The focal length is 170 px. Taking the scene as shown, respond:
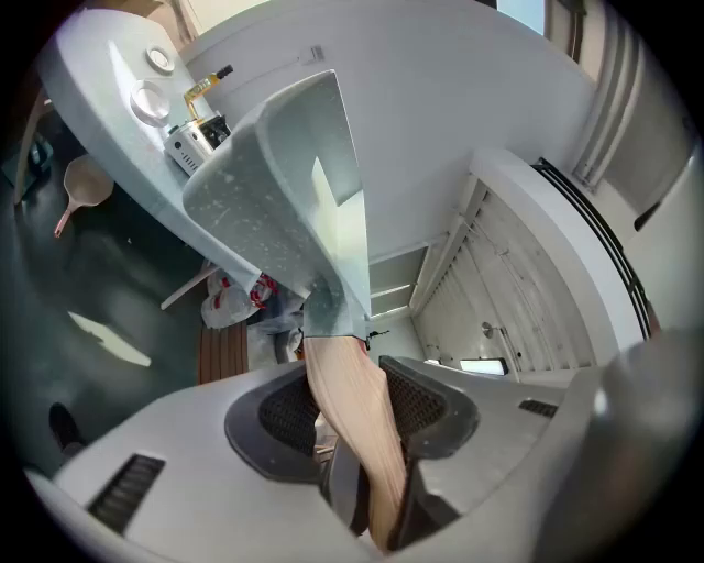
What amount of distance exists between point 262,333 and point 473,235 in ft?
9.284

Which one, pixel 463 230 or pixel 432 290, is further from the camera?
pixel 432 290

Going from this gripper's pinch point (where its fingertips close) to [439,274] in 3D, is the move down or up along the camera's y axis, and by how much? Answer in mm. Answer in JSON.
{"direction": "up", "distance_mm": 150}

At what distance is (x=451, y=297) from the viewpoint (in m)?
2.808

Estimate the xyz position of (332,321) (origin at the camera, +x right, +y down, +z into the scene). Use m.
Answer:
(-0.010, 0.023, 0.089)

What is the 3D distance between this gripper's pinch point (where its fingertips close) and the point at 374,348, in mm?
5235

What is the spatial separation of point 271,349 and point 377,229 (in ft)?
5.997

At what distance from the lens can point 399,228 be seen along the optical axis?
1.697m

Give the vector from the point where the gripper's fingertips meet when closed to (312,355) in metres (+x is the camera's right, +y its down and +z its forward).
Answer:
(-0.028, -0.014, -0.029)

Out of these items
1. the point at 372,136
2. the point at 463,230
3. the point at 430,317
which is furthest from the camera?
the point at 430,317

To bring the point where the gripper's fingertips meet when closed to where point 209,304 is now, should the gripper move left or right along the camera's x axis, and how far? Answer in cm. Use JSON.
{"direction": "left", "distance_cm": 95.9}

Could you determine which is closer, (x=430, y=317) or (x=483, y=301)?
(x=483, y=301)

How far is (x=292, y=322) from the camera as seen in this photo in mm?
1716

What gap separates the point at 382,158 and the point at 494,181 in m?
0.922

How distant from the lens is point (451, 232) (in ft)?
6.301

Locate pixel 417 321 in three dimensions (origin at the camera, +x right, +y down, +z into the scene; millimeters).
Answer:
(2048, 1310, 4875)

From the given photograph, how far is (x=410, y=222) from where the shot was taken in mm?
1668

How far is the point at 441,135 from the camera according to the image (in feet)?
2.912

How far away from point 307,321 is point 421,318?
17.576 feet

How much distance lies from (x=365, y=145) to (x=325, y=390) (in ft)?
4.054

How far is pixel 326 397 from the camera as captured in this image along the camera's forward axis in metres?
0.069

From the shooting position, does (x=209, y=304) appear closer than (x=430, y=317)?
Yes

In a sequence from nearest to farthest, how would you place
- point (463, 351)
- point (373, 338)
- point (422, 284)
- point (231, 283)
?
1. point (231, 283)
2. point (463, 351)
3. point (422, 284)
4. point (373, 338)

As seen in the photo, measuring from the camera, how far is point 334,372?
75 millimetres

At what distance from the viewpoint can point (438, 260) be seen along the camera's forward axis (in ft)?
8.346

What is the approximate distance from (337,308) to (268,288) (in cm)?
147.8

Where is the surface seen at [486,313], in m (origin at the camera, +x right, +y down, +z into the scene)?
(1.868, 0.476, 1.900)
